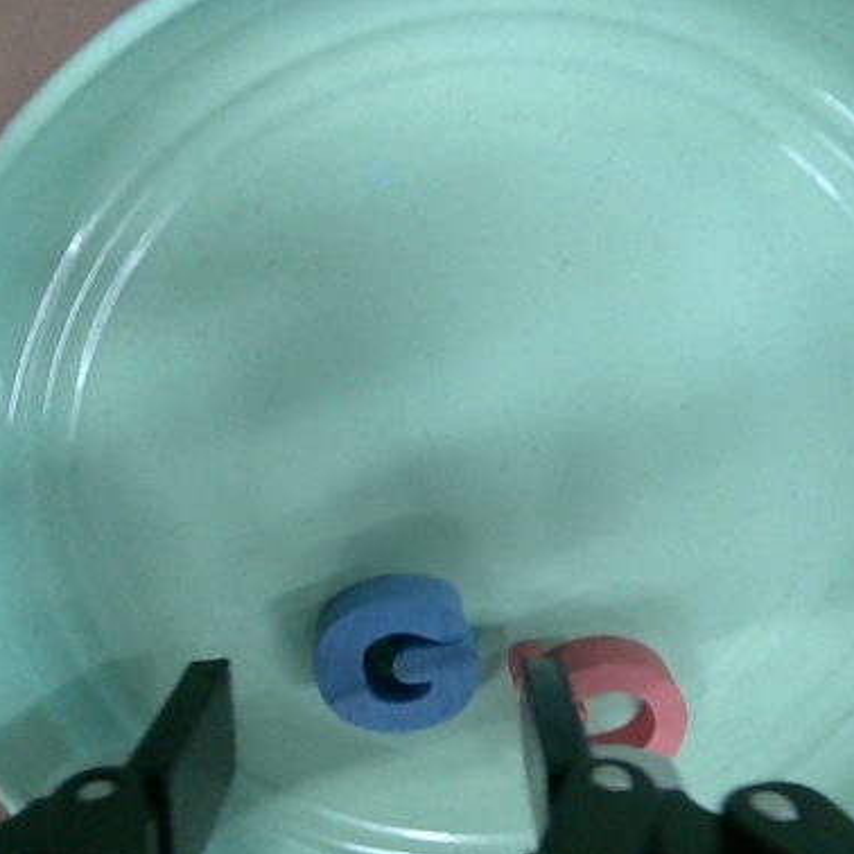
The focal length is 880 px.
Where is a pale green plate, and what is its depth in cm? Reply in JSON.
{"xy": [518, 242], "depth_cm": 14.6}
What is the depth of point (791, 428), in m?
0.157
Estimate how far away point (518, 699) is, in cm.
17.4
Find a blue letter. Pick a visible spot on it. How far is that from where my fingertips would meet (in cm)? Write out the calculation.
Where the fingertips would meet: at (374, 699), depth ≈ 16.4 cm
Blue letter: at (407, 656), depth ≈ 16.4 cm
Forward = object depth - fingertip depth = 16.4 - 16.4 = 0.0 cm
Right of the fingertips ≈ 0.6 cm
Down from the fingertips ≈ -0.8 cm
Straight-line distance = sqrt(forward^2 + right^2 + down^2) = sqrt(0.0^2 + 0.6^2 + (-0.8)^2) = 1.0 cm
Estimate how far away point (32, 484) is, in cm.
14.8
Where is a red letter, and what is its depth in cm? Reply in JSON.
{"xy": [608, 699], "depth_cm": 17.3}
